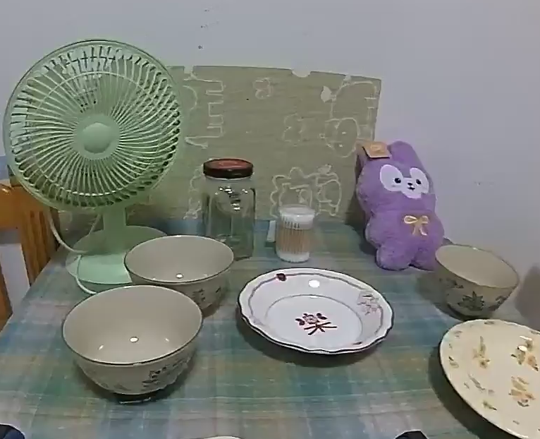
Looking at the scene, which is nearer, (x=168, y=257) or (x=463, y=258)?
(x=168, y=257)

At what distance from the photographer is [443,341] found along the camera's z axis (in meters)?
0.431

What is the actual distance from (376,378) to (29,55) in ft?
2.302

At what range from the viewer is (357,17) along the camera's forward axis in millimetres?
671

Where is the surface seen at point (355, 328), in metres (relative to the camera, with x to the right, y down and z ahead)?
(0.101, 0.123, 0.486)

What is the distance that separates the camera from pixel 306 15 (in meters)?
0.661

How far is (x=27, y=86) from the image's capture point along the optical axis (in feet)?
1.348

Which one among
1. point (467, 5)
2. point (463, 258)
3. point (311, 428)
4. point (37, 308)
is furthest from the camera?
point (467, 5)

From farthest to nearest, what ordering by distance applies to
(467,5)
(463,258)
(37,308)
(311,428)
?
(467,5) > (463,258) > (37,308) > (311,428)

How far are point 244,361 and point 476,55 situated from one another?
2.249ft

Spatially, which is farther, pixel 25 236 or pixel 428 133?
pixel 428 133

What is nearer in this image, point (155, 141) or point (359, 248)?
point (155, 141)

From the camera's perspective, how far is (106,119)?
44.7cm

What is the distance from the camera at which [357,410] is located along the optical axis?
371mm

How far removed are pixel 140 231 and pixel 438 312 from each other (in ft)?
1.534

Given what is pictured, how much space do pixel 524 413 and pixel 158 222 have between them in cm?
63.0

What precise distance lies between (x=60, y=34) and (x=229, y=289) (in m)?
0.498

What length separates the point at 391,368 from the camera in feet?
1.415

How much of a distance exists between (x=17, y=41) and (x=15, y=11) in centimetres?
5.5

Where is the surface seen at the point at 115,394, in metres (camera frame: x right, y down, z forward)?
(-0.143, 0.161, 0.362)

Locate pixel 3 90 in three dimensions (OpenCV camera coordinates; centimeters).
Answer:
(-44.2, -24.5, 62.4)

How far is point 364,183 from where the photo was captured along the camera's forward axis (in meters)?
0.701

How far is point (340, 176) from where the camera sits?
2.511 feet
